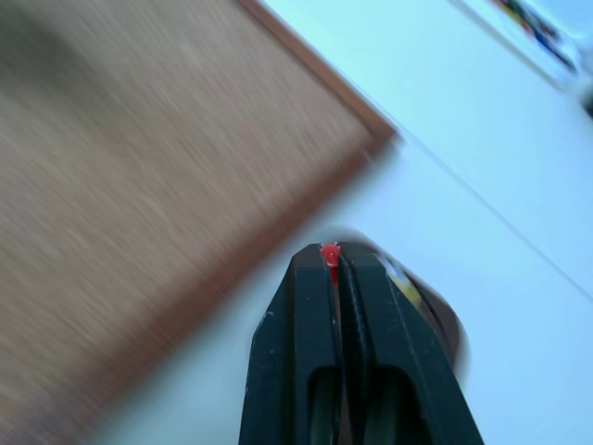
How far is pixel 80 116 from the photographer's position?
0.157 m

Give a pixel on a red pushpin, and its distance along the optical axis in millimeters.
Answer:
(328, 252), 87 millimeters

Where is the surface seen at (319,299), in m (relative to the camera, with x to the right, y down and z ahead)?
(0.005, 0.014, 0.068)

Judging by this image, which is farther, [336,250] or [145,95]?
[145,95]

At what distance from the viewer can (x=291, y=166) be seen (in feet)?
0.626

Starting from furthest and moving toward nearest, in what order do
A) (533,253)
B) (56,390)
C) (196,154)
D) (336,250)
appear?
(533,253) → (196,154) → (56,390) → (336,250)

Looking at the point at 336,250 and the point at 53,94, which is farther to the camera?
the point at 53,94

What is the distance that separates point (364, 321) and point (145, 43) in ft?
0.636

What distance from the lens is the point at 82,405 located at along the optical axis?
0.108 m

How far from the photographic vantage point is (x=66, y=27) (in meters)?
0.177

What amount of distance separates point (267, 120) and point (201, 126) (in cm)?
3.8

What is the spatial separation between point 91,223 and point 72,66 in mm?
84

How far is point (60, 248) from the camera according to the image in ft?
0.422

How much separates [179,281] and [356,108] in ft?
0.526

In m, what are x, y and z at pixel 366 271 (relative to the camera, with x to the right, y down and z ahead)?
(0.015, 0.010, 0.076)

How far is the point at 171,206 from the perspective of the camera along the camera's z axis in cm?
15.3

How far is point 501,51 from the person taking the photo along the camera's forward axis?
1.361 feet

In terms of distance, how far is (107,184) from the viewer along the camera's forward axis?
5.78 inches
